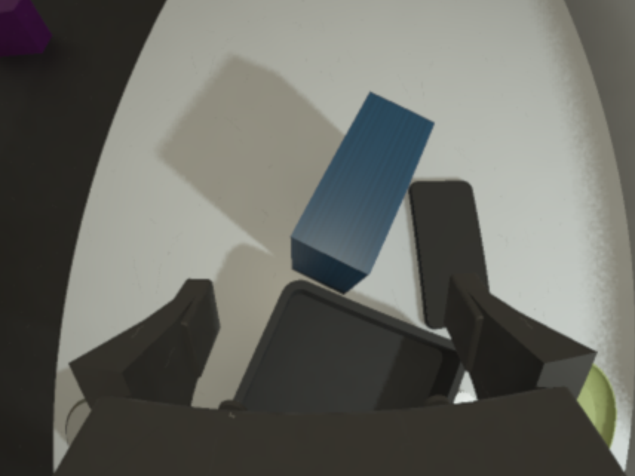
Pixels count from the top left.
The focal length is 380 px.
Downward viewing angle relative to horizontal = 75°
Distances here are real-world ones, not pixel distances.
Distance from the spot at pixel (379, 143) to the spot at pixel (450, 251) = 6.1 inches
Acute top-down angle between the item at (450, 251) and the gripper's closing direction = 87°
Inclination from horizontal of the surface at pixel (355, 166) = 0°
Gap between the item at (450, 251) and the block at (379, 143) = 0.5 inches
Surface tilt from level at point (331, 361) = 0°
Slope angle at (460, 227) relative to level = 0°
